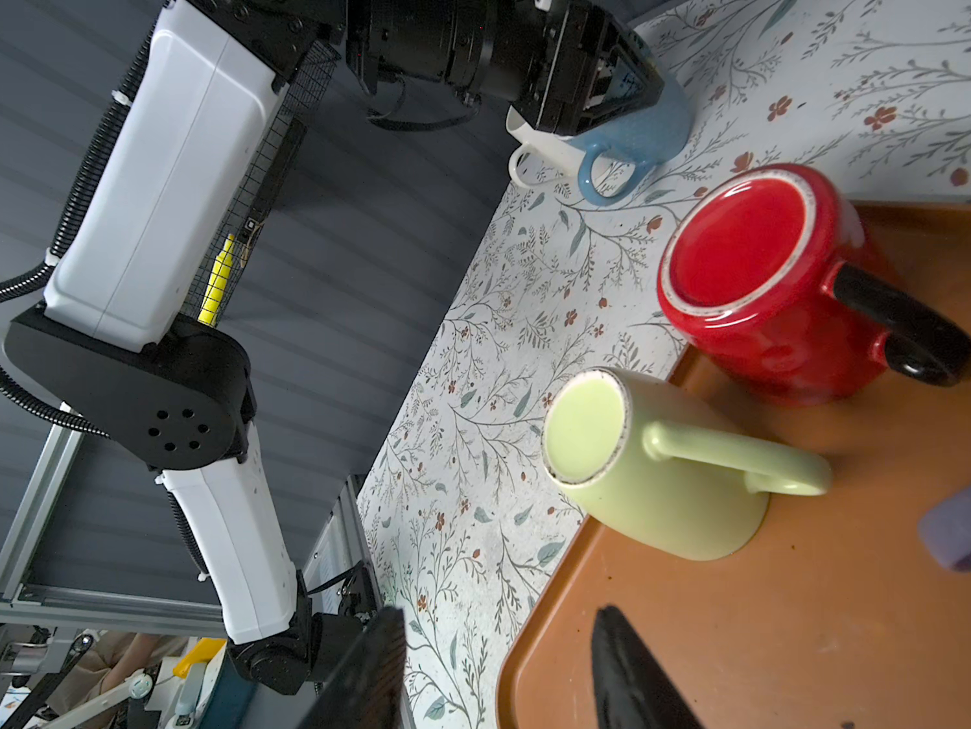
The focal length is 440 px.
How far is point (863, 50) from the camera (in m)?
0.277
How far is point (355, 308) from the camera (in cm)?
68.9
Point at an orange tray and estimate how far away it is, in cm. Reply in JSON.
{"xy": [848, 660], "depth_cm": 18.3}
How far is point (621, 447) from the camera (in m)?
0.186
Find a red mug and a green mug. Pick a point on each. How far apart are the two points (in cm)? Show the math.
Red mug: at (783, 296), depth ≈ 17.4 cm
Green mug: at (645, 455), depth ≈ 18.8 cm
Offset across the image ≈ 8.0 cm
Depth offset = 18.8 − 17.4 = 1.4 cm
Total distance = √(offset across the image² + depth offset²) = √(8.0² + 1.4²) = 8.1 cm
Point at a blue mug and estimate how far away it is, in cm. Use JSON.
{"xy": [645, 136], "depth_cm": 36.3}
